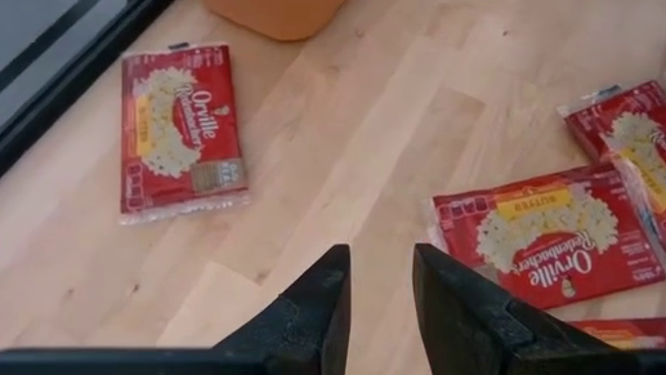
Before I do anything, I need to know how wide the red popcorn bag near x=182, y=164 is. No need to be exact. About 10cm across.
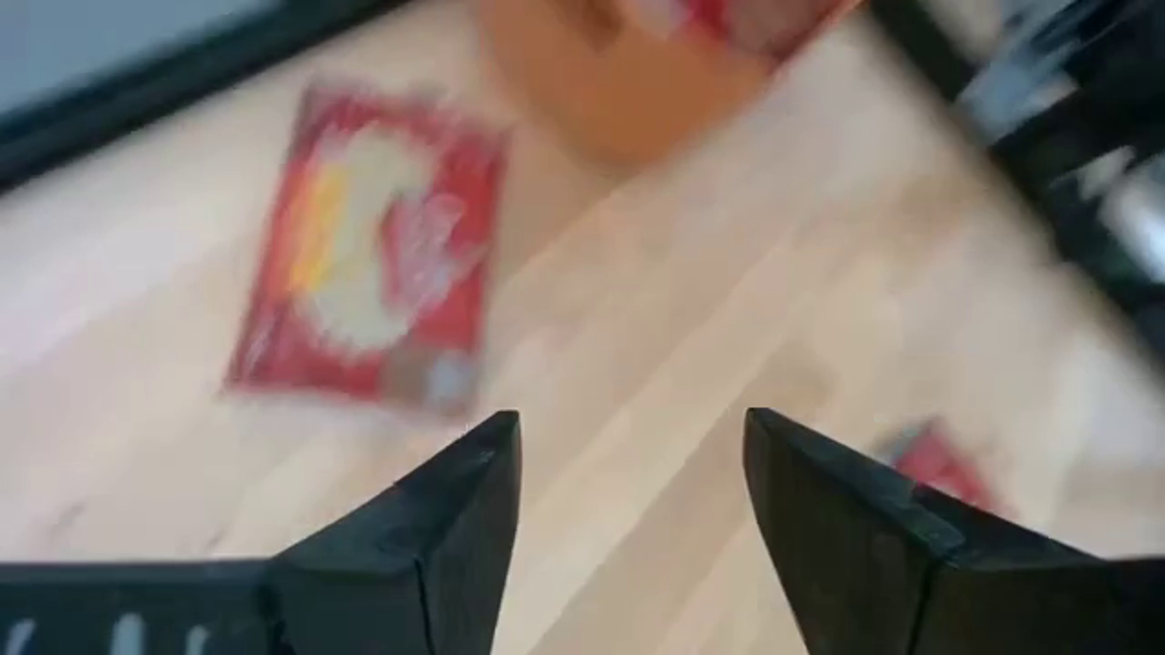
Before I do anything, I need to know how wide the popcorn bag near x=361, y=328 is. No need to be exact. About 10cm across.
